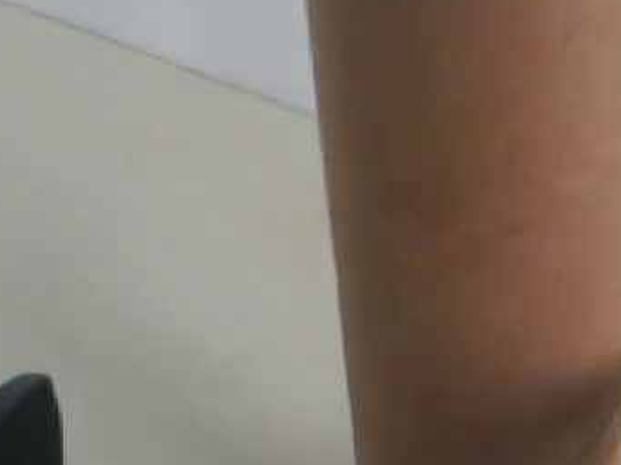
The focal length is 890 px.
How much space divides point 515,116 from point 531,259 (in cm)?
2.0

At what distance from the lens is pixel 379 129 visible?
0.105m

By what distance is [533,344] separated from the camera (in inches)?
4.59

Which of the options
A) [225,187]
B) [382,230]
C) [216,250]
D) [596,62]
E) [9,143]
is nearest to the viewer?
[596,62]

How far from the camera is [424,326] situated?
11.9 cm

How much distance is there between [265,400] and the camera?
1.101ft

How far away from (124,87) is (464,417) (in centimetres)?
49.6

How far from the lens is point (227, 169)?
0.484 metres

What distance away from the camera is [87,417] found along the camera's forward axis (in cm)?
34.3

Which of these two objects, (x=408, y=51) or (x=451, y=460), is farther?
(x=451, y=460)

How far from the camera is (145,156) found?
507 millimetres

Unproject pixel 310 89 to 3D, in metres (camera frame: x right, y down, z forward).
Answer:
(0.000, -0.083, 0.516)

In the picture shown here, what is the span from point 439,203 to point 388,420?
0.145 feet

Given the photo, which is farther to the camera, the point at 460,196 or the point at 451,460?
the point at 451,460

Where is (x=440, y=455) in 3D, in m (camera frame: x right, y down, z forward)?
(0.019, 0.033, 0.132)

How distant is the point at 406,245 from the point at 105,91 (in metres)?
0.501

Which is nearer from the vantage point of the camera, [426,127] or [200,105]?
[426,127]

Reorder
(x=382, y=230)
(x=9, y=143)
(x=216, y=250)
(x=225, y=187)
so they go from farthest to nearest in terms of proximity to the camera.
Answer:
(x=9, y=143), (x=225, y=187), (x=216, y=250), (x=382, y=230)

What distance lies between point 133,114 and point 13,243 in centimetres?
13.3

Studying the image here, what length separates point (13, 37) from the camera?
68.8 centimetres

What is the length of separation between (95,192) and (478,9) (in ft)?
1.344

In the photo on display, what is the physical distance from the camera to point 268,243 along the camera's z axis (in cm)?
42.1

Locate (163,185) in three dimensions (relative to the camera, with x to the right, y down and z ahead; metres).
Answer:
(-0.076, -0.025, 0.478)
